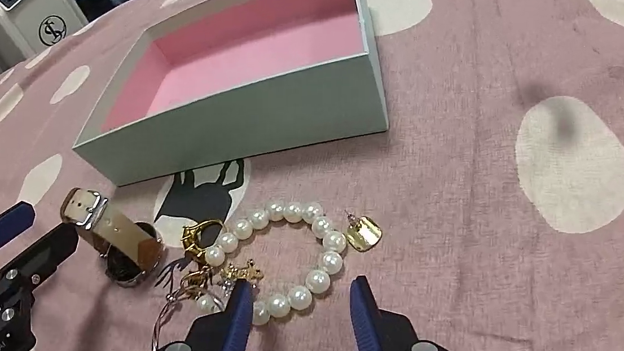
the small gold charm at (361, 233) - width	15 mm.
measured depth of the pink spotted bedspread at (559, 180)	119 mm.
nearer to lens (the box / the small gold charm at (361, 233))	The small gold charm.
